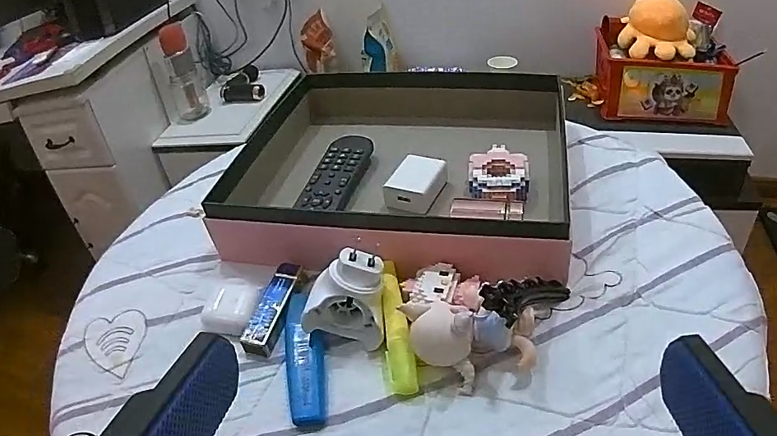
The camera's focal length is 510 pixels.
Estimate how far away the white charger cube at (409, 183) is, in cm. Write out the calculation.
Actual size: about 4.7 cm
Edges: (386, 180), (442, 189)
Size in the image = sqrt((442 - 386)^2 + (189 - 180)^2) = 57 px
Distance from the camera = focal length * actual size / size in the image = 510 * 4.7 / 57 = 42.1 cm
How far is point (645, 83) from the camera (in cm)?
106.9
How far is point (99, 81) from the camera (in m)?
0.94
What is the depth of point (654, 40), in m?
1.04
